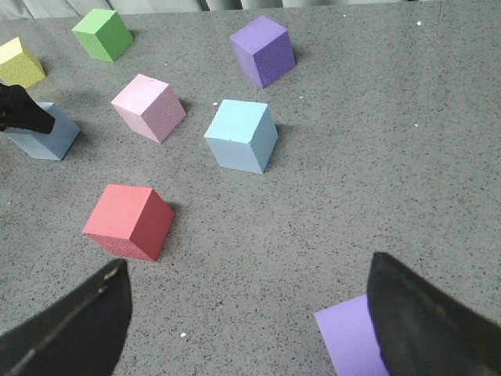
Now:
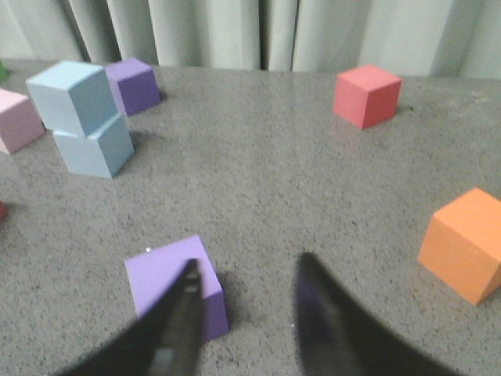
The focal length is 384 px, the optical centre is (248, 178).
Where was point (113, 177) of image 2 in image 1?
[264, 172]
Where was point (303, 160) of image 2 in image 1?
[484, 147]
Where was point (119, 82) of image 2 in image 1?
[254, 55]
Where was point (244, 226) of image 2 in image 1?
[419, 242]
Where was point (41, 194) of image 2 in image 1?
[200, 193]
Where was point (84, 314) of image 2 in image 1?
[269, 336]
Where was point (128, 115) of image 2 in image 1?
[264, 87]
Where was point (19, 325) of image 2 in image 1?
[214, 342]
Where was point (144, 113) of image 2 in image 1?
[280, 82]
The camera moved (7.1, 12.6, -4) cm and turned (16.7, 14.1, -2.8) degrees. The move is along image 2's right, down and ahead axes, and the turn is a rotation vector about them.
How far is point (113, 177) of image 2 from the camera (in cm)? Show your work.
Match in image 1: (264, 172)
Lens distortion: small
Corrected for the turn = (264, 172) rotated by (-16.7, -14.1, 2.8) degrees = (164, 287)
Disparity in y = 287 - 177 = 110 px
Pixels from centre = 287 - 178 = 109 px
Depth = (focal length · move down - pixels from centre · move ahead) / disparity = (384 · 12.6 - 109 · (-4)) / 110 = (4838.4 - (-436)) / 110 = 5274.4 / 110 = 47.9 cm
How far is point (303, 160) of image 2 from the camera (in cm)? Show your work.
Match in image 1: (484, 147)
Lens distortion: small
Corrected for the turn = (484, 147) rotated by (-16.7, -14.1, 2.8) degrees = (371, 266)
Disparity in y = 266 - 160 = 106 px
Pixels from centre = 266 - 178 = 88 px
Depth = (focal length · move down - pixels from centre · move ahead) / disparity = (384 · 12.6 - 88 · (-4)) / 106 = (4838.4 - (-352)) / 106 = 5190.4 / 106 = 49.0 cm
